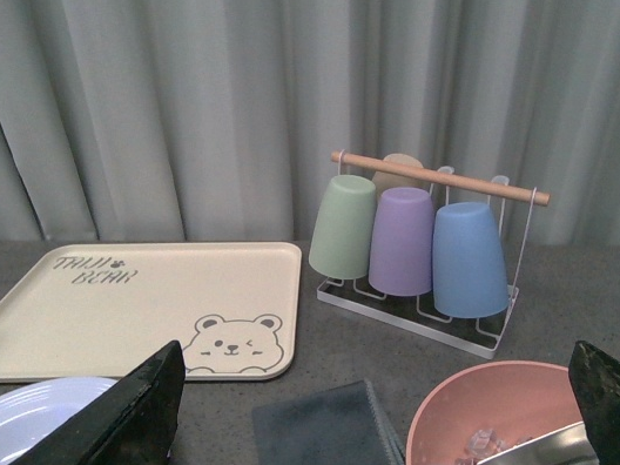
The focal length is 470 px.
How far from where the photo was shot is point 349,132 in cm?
67.6

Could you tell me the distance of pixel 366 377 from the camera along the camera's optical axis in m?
0.496

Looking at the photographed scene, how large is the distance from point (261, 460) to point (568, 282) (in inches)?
19.21

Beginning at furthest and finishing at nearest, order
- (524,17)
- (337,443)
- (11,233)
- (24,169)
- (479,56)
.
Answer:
(11,233), (24,169), (479,56), (524,17), (337,443)

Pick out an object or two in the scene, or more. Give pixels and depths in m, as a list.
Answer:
- grey cloth [328,442]: 0.416 m
- plate [34,424]: 0.433 m

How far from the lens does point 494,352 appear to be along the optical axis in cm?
51.0

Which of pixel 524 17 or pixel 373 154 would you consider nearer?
pixel 524 17

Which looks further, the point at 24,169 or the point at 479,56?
the point at 24,169

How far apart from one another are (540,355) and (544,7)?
0.452 metres

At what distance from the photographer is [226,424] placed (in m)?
0.448

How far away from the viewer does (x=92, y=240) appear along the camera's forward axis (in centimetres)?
78.3

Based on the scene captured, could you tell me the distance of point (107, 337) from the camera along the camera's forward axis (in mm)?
566

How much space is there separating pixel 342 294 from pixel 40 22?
537 millimetres

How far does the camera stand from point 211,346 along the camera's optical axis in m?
0.542

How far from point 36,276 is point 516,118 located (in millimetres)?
730

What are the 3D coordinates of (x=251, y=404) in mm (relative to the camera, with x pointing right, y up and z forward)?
(-58, -174, 468)

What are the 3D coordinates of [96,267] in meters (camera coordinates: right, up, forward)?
(-0.315, -0.052, 0.701)

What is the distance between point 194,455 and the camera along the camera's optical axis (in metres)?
0.419
